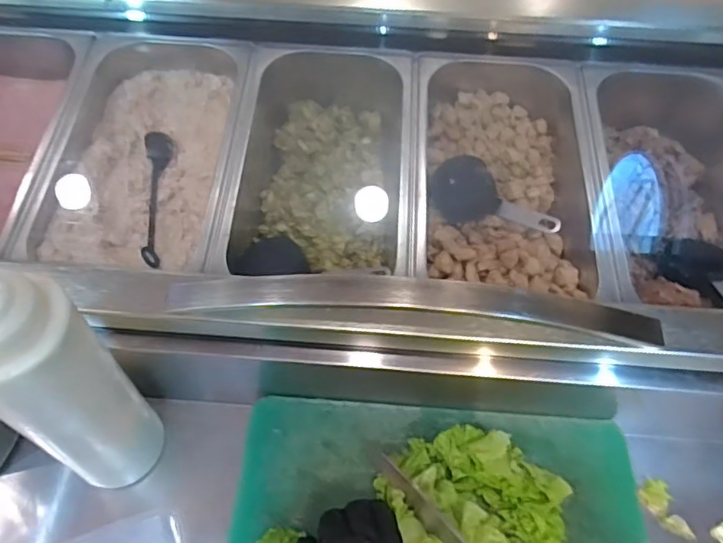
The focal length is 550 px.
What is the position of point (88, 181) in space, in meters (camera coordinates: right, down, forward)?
(-0.264, -0.087, 0.530)

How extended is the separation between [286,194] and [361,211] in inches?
3.26

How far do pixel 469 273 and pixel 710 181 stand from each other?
1.066 feet

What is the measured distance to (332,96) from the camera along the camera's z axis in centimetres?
63.8

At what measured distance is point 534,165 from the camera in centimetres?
59.9

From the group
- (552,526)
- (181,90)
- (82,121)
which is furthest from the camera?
(181,90)

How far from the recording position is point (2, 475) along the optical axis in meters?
0.474

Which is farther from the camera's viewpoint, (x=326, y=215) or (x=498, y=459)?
(x=326, y=215)

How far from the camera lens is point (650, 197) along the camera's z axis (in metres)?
0.590

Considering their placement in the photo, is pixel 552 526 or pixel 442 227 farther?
pixel 442 227

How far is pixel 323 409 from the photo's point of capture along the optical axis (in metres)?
0.493

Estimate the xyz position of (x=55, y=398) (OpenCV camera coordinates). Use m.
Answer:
(-0.188, 0.078, 0.337)

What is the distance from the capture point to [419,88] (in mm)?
585

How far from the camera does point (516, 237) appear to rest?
544 mm

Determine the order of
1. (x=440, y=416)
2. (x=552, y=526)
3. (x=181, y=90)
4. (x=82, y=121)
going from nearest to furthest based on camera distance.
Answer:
(x=552, y=526)
(x=440, y=416)
(x=82, y=121)
(x=181, y=90)

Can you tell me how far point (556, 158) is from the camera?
593 millimetres

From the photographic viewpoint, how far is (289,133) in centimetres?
61.8

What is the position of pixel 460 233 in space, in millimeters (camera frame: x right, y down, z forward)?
(101, -39, 565)

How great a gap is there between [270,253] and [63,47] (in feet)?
1.128

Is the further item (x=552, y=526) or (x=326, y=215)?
(x=326, y=215)

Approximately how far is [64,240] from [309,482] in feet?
0.984

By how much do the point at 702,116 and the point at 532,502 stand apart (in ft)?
1.551

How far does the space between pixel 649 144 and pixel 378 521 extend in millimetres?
503
